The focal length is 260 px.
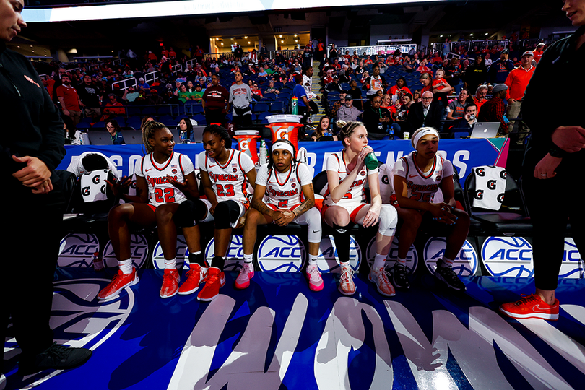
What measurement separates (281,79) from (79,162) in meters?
10.7

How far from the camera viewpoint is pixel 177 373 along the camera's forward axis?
1591mm

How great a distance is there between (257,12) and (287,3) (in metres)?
1.42

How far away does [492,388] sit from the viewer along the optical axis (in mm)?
1482

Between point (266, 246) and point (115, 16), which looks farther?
point (115, 16)

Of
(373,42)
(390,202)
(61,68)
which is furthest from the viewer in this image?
(373,42)

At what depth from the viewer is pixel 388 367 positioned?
161 cm

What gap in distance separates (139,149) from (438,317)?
4.42 meters

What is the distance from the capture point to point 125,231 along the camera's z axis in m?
2.48

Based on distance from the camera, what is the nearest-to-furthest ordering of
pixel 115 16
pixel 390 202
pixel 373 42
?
pixel 390 202 < pixel 115 16 < pixel 373 42

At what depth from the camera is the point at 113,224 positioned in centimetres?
244

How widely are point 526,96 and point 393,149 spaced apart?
7.00 feet

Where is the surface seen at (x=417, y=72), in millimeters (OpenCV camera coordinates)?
(6389, -6278, 13164)

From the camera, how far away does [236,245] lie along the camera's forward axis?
291 centimetres

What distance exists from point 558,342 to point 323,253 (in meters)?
1.87

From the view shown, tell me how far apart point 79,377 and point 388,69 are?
16230 mm

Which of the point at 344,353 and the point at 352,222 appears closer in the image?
the point at 344,353

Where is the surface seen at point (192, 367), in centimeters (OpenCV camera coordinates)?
(-63, 109, 163)

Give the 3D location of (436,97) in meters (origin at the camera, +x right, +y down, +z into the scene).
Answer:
(3.00, -2.04, 5.35)

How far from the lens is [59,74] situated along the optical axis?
14.2m

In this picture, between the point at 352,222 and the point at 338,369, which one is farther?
the point at 352,222

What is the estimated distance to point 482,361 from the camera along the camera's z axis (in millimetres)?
1657

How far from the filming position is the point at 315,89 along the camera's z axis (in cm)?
1321
